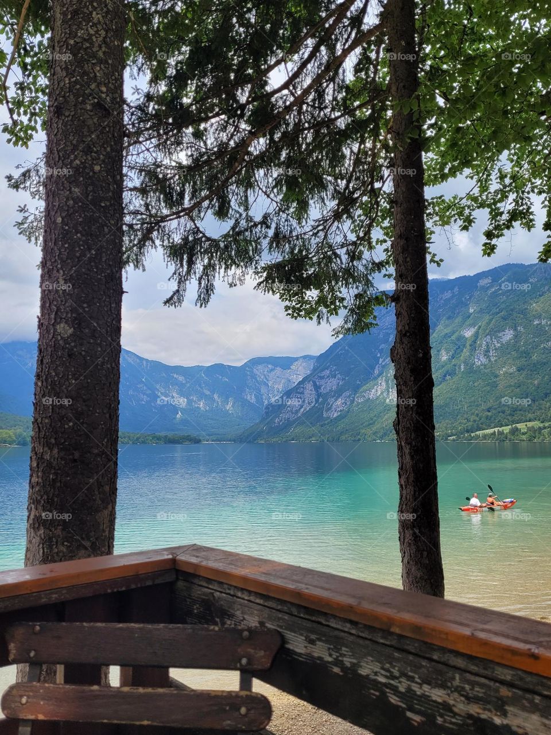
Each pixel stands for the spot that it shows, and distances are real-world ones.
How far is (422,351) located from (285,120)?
102 inches

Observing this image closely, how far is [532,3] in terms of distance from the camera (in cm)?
318

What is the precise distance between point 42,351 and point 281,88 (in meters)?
3.33

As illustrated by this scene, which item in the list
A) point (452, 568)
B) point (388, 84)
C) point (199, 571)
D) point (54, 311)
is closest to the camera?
point (199, 571)

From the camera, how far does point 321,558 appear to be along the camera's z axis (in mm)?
18562

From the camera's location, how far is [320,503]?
1345 inches

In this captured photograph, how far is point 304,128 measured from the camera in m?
5.11

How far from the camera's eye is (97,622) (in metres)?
1.46

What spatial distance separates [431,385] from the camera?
3906 millimetres

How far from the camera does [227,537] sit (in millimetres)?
23109

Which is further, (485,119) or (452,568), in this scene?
(452,568)

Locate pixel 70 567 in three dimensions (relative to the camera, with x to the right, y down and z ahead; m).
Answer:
(-0.58, 0.56, 1.59)

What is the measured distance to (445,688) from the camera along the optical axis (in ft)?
3.34

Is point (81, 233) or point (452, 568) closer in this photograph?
point (81, 233)

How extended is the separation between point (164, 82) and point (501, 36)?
258 centimetres

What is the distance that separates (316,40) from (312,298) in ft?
8.33

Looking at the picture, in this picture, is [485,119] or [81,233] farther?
[485,119]

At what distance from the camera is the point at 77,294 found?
103 inches

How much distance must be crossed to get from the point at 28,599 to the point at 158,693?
16.9 inches

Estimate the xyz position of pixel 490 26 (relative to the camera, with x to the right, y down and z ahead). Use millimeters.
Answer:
(1655, -2623, 4359)

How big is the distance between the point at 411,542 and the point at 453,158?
12.3ft

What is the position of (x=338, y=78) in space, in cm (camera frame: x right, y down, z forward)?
(58, -264, 518)

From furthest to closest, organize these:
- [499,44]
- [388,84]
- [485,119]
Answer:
[499,44], [388,84], [485,119]
